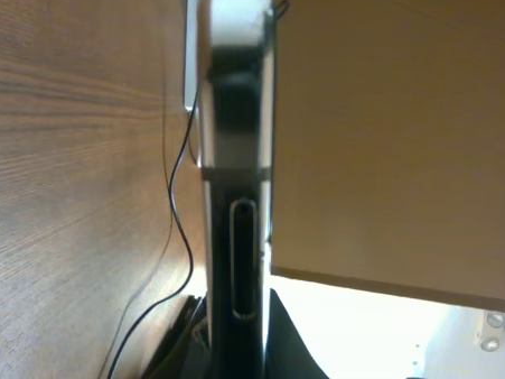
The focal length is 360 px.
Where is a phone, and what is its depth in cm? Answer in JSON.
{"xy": [237, 21], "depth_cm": 5.3}
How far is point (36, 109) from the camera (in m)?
0.217
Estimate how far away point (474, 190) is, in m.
0.863
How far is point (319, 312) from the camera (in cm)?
296.9
